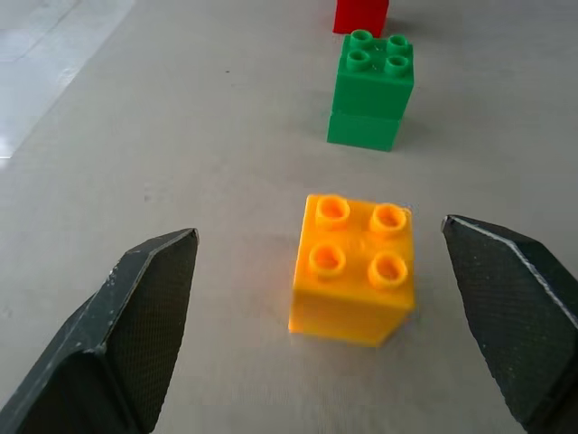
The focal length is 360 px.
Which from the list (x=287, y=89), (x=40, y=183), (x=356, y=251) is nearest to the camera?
(x=356, y=251)

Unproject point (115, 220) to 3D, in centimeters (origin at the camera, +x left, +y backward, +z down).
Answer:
(6.8, -14.0, 0.1)

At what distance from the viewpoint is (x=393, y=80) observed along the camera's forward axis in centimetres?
14.5

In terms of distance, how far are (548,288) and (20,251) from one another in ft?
0.52

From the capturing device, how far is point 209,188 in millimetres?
152

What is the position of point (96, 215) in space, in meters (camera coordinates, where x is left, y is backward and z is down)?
(0.077, -0.141, -0.001)

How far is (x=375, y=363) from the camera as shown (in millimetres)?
112

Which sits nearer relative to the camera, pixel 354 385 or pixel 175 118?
pixel 354 385

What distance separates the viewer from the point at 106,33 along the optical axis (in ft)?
0.68

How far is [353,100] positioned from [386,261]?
0.09 metres

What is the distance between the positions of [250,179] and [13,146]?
102 millimetres

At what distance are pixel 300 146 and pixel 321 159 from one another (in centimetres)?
1.2

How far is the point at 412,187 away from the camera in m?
0.16

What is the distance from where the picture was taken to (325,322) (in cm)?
10.9

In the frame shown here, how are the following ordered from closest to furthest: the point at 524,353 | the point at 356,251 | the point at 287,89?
the point at 524,353 → the point at 356,251 → the point at 287,89

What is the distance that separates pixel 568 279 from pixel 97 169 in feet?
0.54

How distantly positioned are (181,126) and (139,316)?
125 mm

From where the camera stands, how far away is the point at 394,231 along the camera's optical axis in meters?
0.10

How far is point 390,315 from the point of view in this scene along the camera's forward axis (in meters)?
0.10

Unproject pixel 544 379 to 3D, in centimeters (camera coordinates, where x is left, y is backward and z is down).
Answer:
(-4.5, -6.2, 2.8)

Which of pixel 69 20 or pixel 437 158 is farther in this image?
pixel 69 20

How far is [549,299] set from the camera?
62 mm
